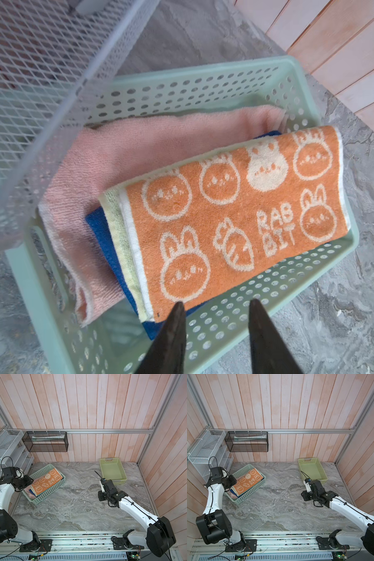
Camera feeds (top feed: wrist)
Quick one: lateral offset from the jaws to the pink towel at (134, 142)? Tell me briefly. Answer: For the pink towel at (134, 142): 3.6 inches to the left.
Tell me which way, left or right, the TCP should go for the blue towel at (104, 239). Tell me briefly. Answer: Left, as far as I can tell.
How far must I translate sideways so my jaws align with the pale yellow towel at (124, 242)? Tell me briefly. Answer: Estimate: 3.2 inches to the left.
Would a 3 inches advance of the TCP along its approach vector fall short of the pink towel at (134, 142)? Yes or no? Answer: Yes
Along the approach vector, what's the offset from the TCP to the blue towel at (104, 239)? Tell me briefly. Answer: 3.9 inches along the approach axis.
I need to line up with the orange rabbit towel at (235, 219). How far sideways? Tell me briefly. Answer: Close to 0.9 inches to the right.
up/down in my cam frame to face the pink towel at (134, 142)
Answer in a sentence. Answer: It's up.
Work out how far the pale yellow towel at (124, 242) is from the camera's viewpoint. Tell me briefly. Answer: Maybe 7.5 inches.
